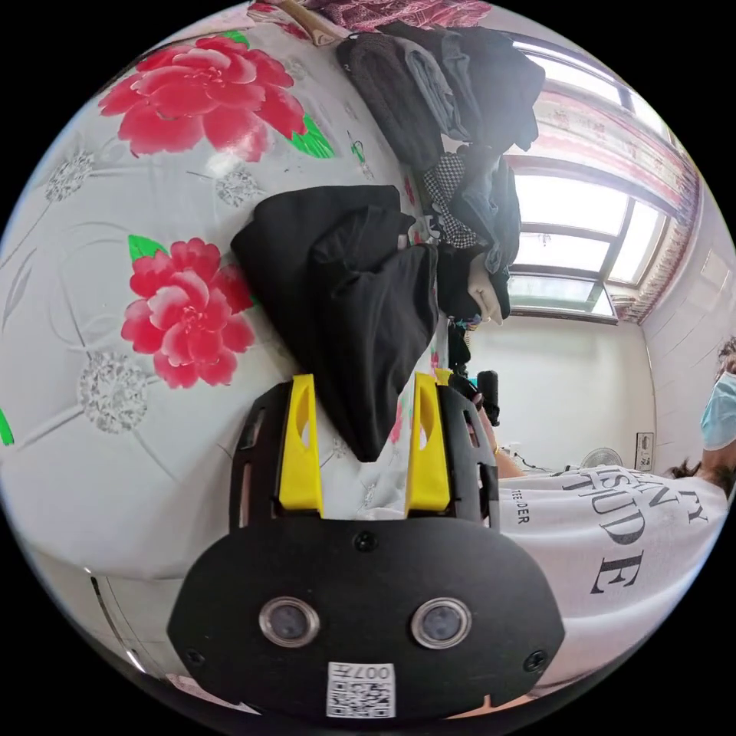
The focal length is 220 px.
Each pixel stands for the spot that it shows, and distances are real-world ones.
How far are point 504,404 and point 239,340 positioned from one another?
251.5 centimetres

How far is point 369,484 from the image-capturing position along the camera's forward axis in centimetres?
29.1

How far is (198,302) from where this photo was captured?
0.095 metres

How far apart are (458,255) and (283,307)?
0.826m

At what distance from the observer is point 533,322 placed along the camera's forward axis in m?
2.089

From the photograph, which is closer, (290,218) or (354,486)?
(290,218)

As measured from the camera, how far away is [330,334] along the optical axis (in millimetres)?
153

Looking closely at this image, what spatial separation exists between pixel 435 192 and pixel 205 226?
66.5cm

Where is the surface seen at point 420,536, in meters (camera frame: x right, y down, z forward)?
(0.013, 0.043, 0.047)

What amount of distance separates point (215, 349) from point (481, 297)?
913 millimetres

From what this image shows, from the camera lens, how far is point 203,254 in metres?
0.092

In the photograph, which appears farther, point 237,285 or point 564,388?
point 564,388

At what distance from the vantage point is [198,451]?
0.096 m

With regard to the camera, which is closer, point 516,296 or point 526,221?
point 526,221

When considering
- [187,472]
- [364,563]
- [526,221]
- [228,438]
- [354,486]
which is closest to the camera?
[364,563]

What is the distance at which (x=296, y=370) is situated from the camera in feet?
0.555

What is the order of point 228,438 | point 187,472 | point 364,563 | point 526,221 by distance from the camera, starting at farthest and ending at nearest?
point 526,221, point 228,438, point 187,472, point 364,563

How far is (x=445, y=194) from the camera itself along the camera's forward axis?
1.538ft

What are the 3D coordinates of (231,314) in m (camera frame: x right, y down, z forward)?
(-0.088, -0.038, 0.116)

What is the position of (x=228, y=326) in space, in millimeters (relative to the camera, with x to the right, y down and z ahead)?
(-88, -30, 115)

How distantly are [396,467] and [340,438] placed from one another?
21.3 cm

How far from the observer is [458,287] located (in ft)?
2.452

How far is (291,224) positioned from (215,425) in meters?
0.141
